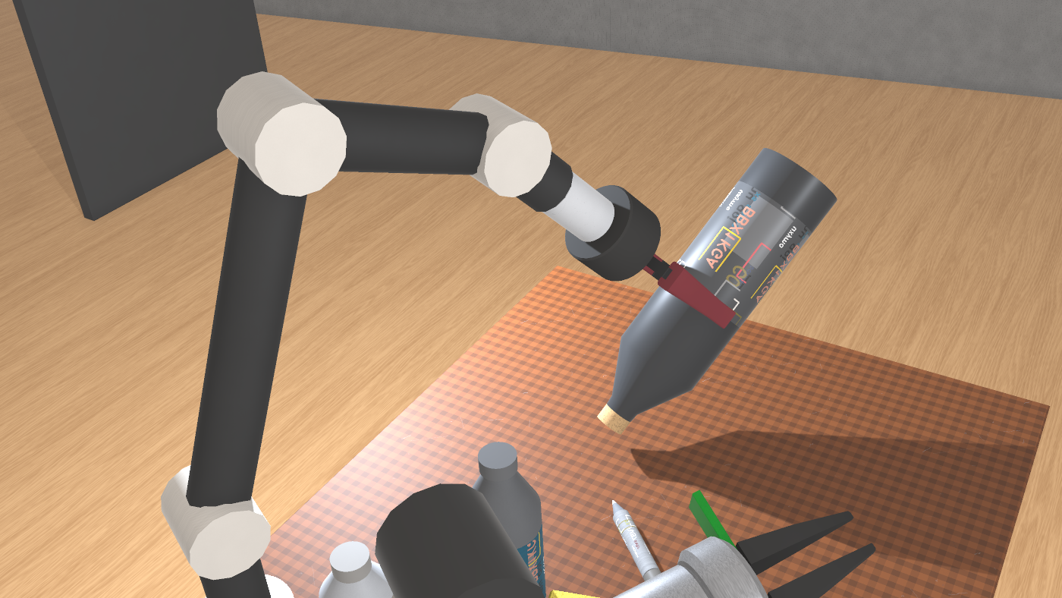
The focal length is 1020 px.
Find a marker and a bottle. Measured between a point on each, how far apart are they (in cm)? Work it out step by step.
Marker: at (635, 542), depth ≈ 91.4 cm
Bottle: at (729, 272), depth ≈ 96.8 cm
Difference across the image ≈ 26.2 cm
Depth difference = 96.8 - 91.4 = 5.4 cm
Straight-line distance = √(difference across the image² + depth difference²) = √(26.2² + 5.4²) = 26.8 cm
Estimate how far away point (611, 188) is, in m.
0.906
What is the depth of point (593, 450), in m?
1.039
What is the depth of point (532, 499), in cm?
79.8
